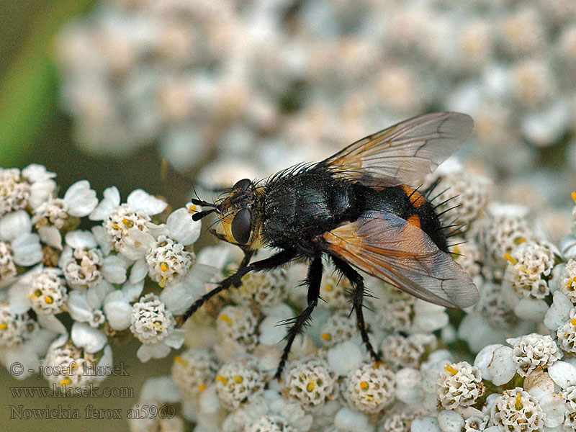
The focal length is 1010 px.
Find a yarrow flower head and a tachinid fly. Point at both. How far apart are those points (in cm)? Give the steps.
Yarrow flower head: pixel (128, 219), depth ≈ 5.7 cm
Tachinid fly: pixel (352, 220), depth ≈ 5.6 cm
Gap in the image plane ≈ 1.3 cm
Depth gap = 5.7 − 5.6 = 0.1 cm
Total distance = √(gap in the image plane² + depth gap²) = √(1.3² + 0.1²) = 1.3 cm
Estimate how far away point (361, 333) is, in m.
0.058
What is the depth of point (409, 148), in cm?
6.3
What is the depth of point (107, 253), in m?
0.058
